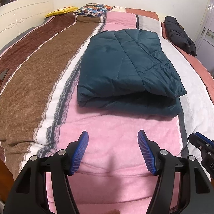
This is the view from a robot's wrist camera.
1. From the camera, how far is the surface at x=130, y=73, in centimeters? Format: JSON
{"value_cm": 18.2}
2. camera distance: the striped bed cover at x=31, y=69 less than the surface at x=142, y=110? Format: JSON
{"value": false}
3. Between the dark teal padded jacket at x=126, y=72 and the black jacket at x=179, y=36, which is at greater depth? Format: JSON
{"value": "black jacket"}
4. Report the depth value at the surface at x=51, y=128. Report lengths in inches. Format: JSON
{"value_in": 8.2}
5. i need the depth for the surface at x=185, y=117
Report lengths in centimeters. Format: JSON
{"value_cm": 27.0}
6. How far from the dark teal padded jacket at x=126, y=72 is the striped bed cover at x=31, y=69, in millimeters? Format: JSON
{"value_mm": 381}
